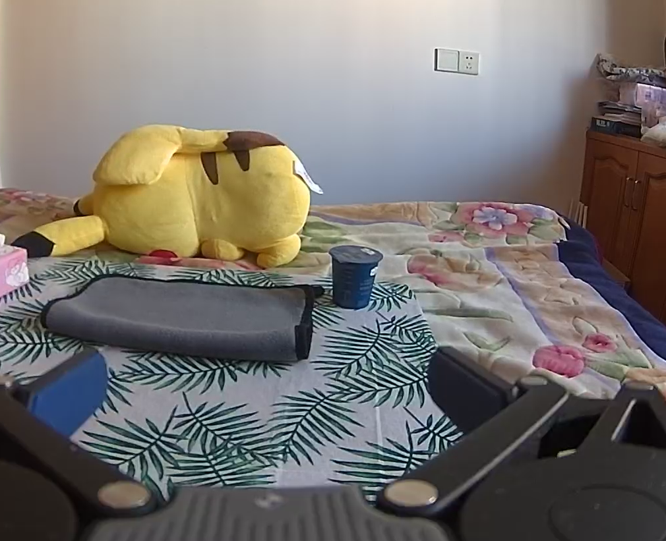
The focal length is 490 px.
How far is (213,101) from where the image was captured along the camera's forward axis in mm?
1724

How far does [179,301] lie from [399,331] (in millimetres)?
271

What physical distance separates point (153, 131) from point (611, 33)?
6.052ft

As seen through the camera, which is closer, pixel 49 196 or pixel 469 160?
pixel 49 196

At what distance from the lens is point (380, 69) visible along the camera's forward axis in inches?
66.42

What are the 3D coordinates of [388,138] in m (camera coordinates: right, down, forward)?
(0.213, -0.489, 1.778)

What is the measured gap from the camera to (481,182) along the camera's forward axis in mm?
1830

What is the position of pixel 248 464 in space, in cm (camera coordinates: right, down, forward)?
(-6.0, 14.6, 34.3)

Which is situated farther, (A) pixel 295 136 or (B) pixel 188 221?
(A) pixel 295 136

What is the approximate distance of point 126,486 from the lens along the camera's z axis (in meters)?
0.058

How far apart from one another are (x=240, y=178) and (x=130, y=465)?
0.559 metres

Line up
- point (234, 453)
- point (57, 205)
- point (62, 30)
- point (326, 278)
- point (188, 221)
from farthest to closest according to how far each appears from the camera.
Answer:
1. point (62, 30)
2. point (57, 205)
3. point (188, 221)
4. point (326, 278)
5. point (234, 453)

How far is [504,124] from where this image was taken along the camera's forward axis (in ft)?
5.749

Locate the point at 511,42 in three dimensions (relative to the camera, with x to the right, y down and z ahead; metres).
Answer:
(0.709, -0.852, 1.641)

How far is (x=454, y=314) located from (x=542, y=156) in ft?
4.585

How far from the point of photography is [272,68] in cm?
168.2

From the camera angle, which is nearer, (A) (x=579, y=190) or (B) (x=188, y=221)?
(B) (x=188, y=221)

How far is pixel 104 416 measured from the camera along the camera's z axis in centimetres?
37.0

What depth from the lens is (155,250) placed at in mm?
779

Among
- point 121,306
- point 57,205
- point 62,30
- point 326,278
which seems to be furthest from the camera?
point 62,30

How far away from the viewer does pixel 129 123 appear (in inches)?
68.61

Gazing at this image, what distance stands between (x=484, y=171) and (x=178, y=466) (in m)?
1.730

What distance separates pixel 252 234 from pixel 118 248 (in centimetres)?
23.3
